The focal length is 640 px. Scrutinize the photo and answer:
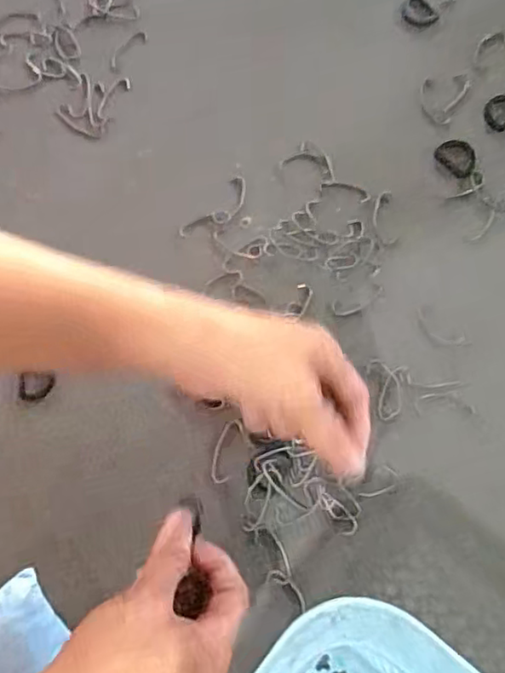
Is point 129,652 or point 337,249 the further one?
point 337,249

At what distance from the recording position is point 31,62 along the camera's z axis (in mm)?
462

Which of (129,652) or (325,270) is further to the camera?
(325,270)

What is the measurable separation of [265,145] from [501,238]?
177 millimetres

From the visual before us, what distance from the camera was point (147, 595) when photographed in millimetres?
304

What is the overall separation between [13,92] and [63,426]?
0.809 feet

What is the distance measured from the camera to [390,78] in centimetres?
46.2

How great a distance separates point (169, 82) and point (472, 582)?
1.277ft

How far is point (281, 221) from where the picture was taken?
0.438 meters

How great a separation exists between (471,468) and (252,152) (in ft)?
0.848

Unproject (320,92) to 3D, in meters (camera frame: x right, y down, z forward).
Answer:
(0.049, -0.175, 0.452)

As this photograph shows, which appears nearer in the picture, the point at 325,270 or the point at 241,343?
the point at 241,343

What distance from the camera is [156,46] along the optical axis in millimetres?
463

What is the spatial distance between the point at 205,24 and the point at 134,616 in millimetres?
389

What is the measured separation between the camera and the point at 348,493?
40.3 centimetres

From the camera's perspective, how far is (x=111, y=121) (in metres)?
0.452

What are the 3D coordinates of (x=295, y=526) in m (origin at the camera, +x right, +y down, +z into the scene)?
(0.026, 0.117, 0.399)

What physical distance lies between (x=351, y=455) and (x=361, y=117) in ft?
0.817

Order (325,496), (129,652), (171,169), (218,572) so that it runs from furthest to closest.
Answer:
(171,169), (325,496), (218,572), (129,652)

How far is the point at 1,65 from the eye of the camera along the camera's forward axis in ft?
1.517

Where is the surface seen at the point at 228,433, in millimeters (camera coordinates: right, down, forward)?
(-15, 62, 409)

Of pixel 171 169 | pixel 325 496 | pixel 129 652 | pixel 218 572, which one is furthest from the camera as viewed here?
pixel 171 169

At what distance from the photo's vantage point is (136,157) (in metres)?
0.443
